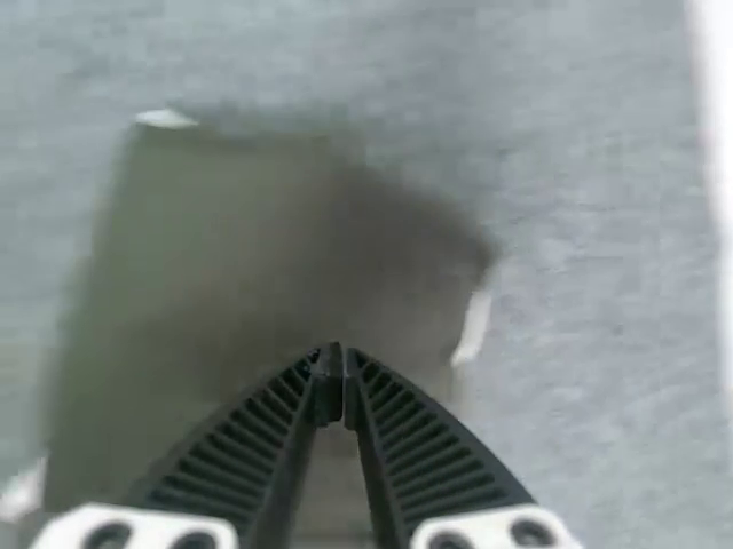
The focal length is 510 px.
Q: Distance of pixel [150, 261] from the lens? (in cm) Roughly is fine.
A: 21 cm
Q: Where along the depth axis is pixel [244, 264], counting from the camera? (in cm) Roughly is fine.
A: 22 cm
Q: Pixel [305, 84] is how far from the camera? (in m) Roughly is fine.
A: 0.23 m
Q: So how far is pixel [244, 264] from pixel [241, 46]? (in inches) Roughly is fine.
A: 4 in
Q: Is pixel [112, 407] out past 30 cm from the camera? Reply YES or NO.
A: NO
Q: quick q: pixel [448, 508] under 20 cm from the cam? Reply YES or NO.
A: YES
